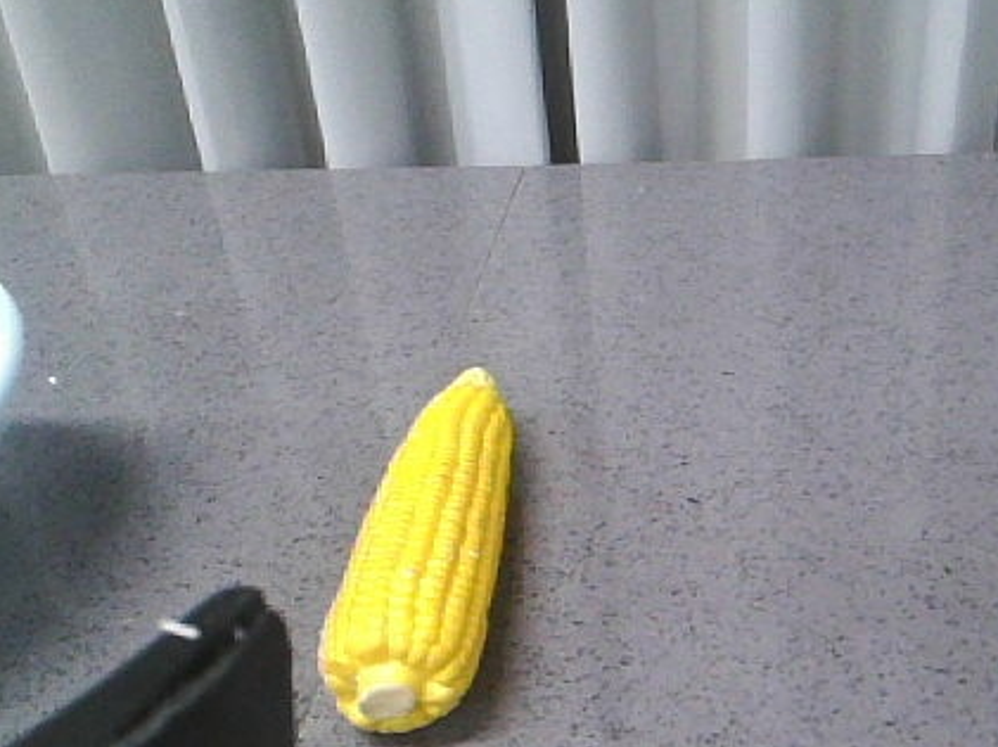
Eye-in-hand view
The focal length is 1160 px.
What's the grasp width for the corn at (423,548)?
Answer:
0.049 m
